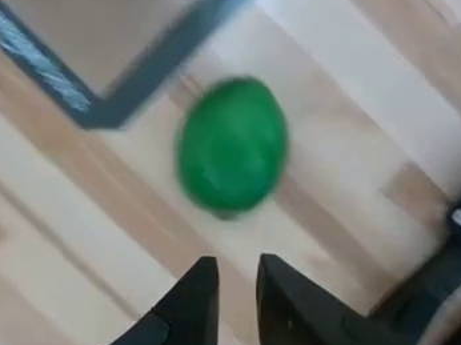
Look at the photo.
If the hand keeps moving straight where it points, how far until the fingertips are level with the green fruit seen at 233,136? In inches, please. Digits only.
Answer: 6.1
